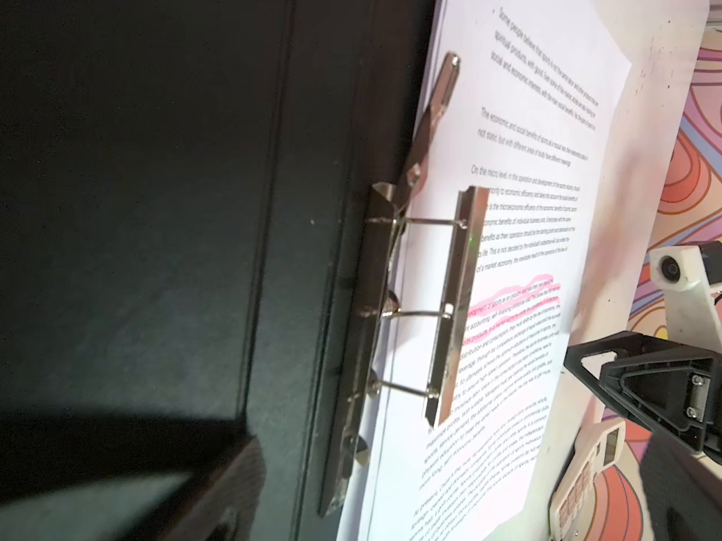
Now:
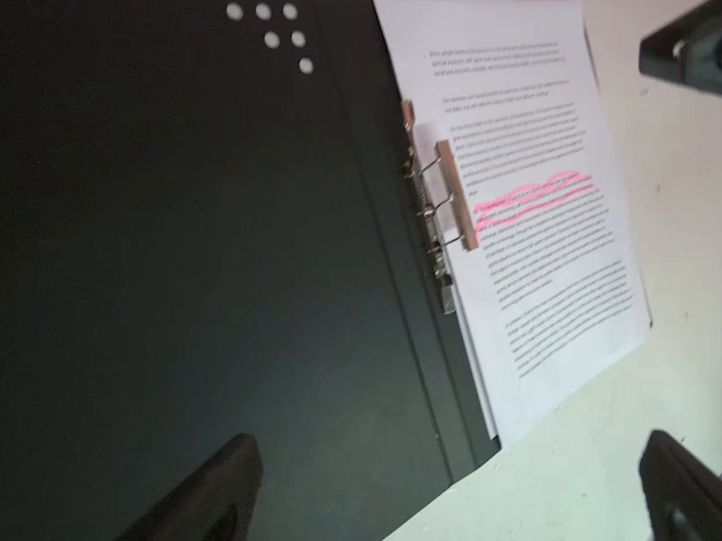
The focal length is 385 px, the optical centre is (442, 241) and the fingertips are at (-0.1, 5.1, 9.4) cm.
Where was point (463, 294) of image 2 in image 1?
[376, 471]
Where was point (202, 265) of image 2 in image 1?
out of view
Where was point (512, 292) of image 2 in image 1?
[441, 454]
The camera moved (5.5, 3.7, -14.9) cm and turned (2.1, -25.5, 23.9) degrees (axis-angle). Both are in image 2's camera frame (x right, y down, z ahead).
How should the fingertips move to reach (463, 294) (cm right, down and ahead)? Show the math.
Match in image 1: (376, 471)
Lens distortion: small
Corrected for the turn = (376, 471) rotated by (-2.1, 25.5, -23.9) degrees = (662, 481)
Parallax in x = 662 - 463 = 199 px
Pixels from centre = 662 - 442 = 220 px
Depth = (focal length * move right - pixels from centre * move ahead) / parallax = (385 * 5.5 - 220 * (-14.9)) / 199 = (2117.5 - (-3278)) / 199 = 5395.5 / 199 = 27.1 cm
Right of the camera: about 1.5 cm
Down from the camera: about 3.5 cm
From the fingertips = (right, down, depth) - fingertips = (1.5, 3.5, 27.1) - (-0.1, 5.1, 9.4) = (1.6, -1.6, 17.7) cm
Between the fingers? no
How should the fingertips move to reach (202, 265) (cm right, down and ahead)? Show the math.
Match in image 1: out of view, so can't triangulate
Depth by eye: about 19.3 cm
Right of the camera = (x - centre x) * depth / focal length = (202 - 442) * 19.3 / 385 = -12.0 cm
Down from the camera = (y - centre y) * depth / focal length = (265 - 241) * 19.3 / 385 = 1.2 cm
From the fingertips = (right, down, depth) - fingertips = (-12.0, 1.2, 19.3) - (-0.1, 5.1, 9.4) = (-11.9, -3.9, 9.9) cm
Between the fingers? no
